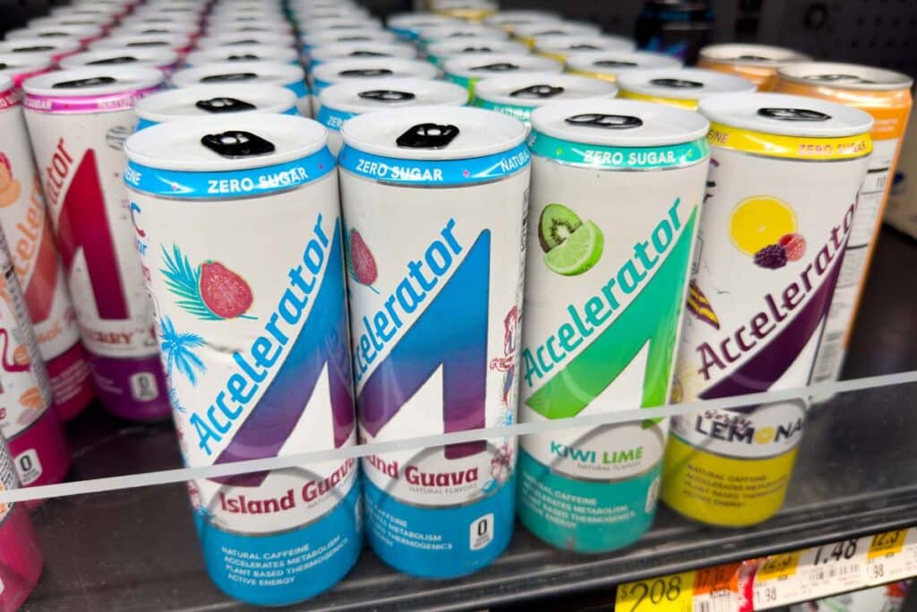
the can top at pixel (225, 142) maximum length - 61 millimetres.
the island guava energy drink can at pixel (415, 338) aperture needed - 51 millimetres.
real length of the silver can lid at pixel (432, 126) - 57 millimetres.
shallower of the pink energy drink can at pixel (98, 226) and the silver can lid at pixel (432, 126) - The silver can lid.
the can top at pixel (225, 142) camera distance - 315 millimetres.
